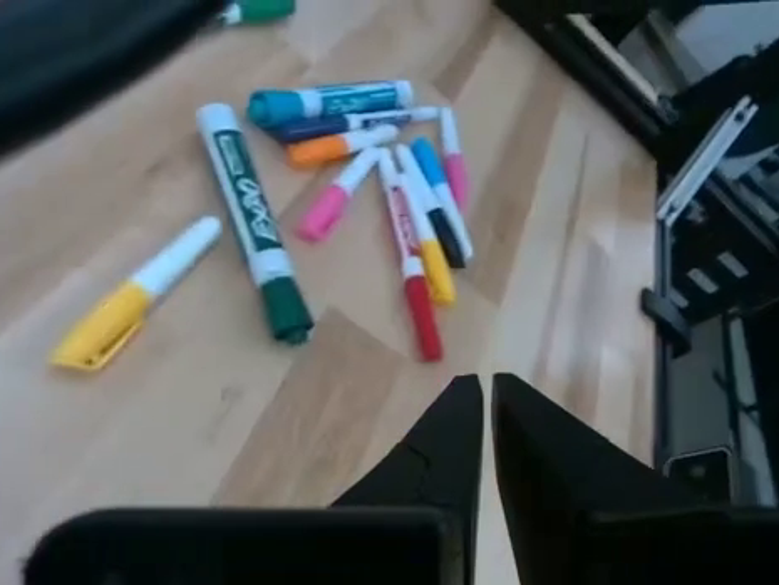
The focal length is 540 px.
For the fingers to point straight at the teal cap located at (275, 108), how much horizontal and vertical travel is needed?
Answer:
Left: 9.6 cm, up: 5.7 cm
After a 8.4 cm push forward along its pointing axis, is the end effector still shy of the teal cap located at (275, 108)?
Answer:
Yes
To get my fingers lined up with the red marker located at (421, 307), which way and how far do I move sideways?
Answer:
Left: 2.1 cm
how much do we shift the wrist sideways to center the fingers on the green cap located at (290, 319)
Answer:
Left: 7.4 cm
